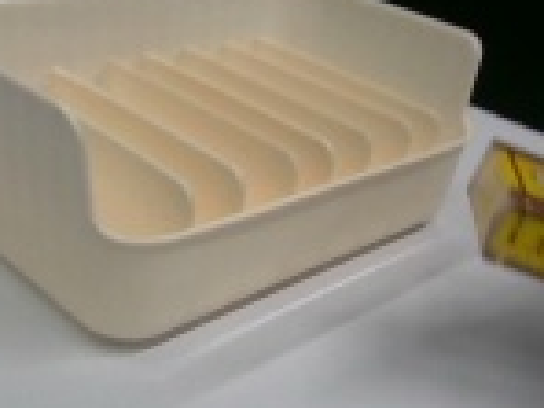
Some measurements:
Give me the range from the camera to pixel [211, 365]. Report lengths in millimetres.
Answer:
291 millimetres.
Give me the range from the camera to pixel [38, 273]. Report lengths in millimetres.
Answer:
301 millimetres.
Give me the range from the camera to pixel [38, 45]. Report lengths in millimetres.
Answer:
356 millimetres.
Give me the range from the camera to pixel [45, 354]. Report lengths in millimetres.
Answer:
281 millimetres.
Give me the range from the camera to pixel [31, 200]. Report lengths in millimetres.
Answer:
284 millimetres.
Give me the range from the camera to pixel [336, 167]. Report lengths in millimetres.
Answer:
330 millimetres.
